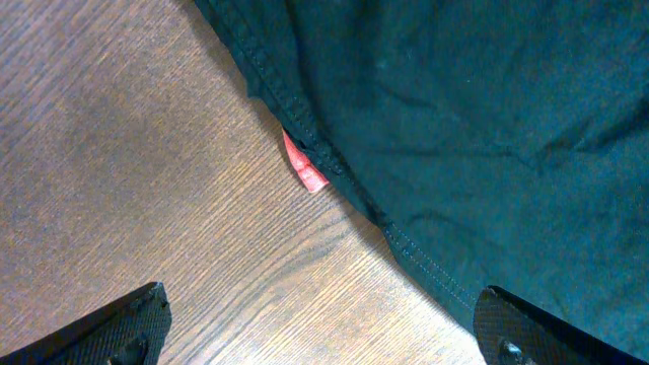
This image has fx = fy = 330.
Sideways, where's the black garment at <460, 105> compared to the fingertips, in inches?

right 3.4 in

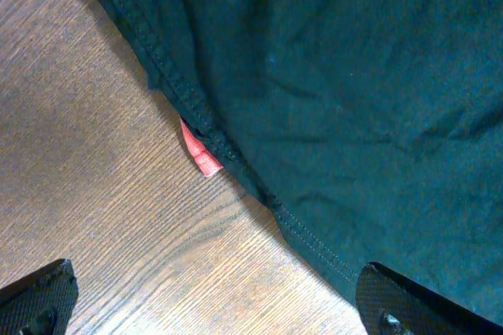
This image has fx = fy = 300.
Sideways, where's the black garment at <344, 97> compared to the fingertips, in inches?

right 3.4 in

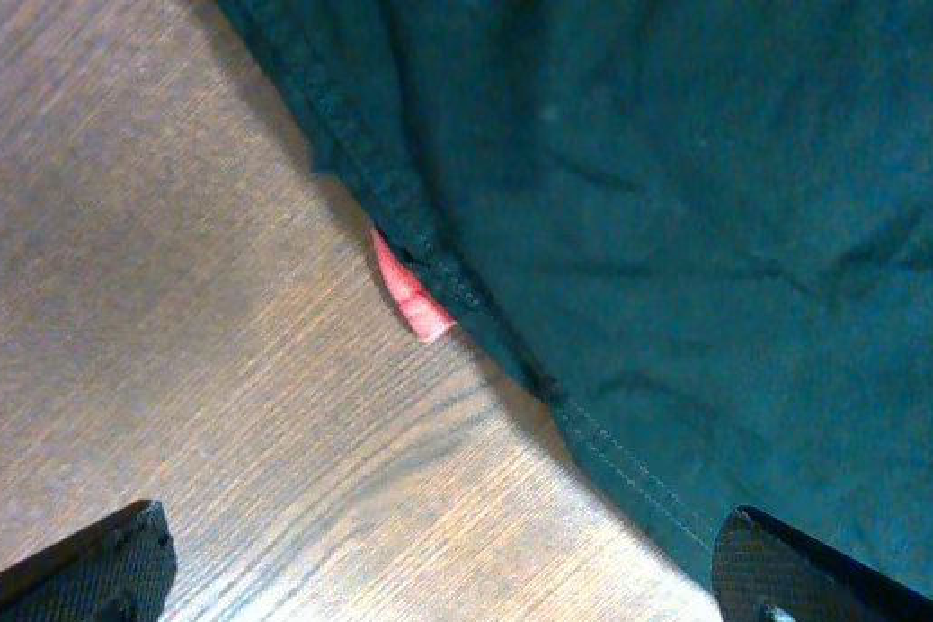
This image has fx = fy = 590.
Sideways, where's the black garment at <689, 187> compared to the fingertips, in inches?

right 3.3 in

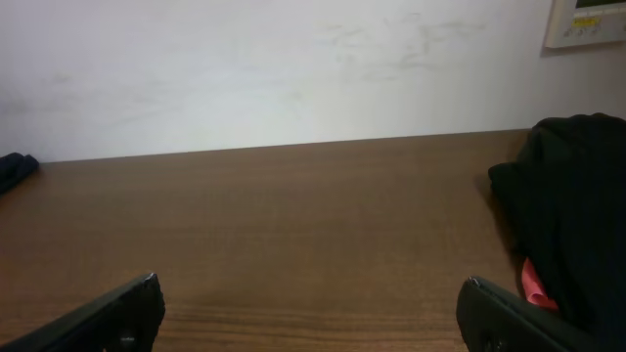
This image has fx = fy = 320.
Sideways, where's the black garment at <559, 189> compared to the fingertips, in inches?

right 11.3 in

